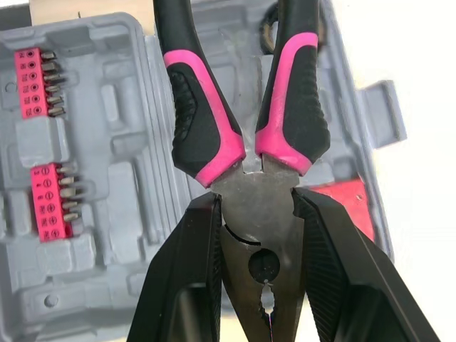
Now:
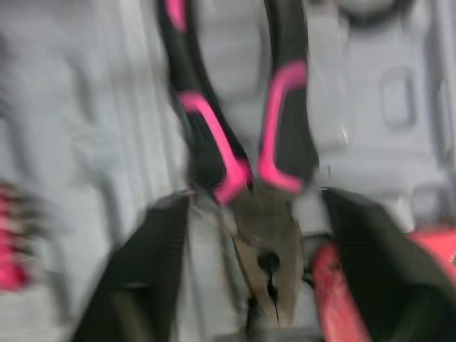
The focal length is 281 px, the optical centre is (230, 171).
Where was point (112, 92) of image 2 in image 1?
[139, 102]
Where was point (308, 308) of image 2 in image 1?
hidden
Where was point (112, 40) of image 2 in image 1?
[139, 70]
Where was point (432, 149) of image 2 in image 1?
[342, 134]
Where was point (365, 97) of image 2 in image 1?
hidden
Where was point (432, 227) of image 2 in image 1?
[346, 182]
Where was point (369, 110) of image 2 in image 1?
hidden
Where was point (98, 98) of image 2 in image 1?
[129, 105]
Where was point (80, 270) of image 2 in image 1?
[111, 223]
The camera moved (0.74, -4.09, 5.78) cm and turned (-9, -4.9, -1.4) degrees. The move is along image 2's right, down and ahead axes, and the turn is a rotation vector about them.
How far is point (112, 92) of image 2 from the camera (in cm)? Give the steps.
Same point in image 1: (139, 102)
Lens distortion: small
Without the rotation = (139, 102) rotated by (9, 4.9, 1.4) degrees = (163, 53)
Shift in x = 163 - 112 = 51 px
Pixels from centre = 163 - 230 = -67 px
Depth = (focal length · move right - pixels from centre · move ahead) / shift = (281 · 0.74 - (-67) · 5.78) / 51 = (207.94 - (-387.26)) / 51 = 595.2 / 51 = 11.7 cm
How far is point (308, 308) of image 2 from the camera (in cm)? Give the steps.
Same point in image 1: hidden, so can't triangulate
Depth by eye ≈ 12.0 cm
